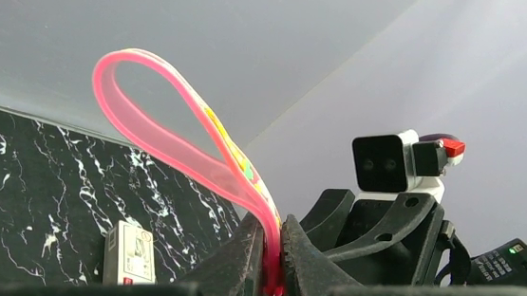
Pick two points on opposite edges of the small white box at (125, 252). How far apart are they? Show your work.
Real size ≈ 6.0 cm
Edges: (104, 252), (153, 252)
Size in the image = 153 - 104 = 49 px
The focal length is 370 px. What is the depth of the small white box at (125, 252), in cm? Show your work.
Depth = focal length · real size / size in the image = 370 · 6.0 / 49 = 45.3 cm
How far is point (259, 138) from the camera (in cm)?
94.2
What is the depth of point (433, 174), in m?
0.244
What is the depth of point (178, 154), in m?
0.103
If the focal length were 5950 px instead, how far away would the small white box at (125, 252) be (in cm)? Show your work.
Depth = focal length · real size / size in the image = 5950 · 6.0 / 49 = 728.6 cm
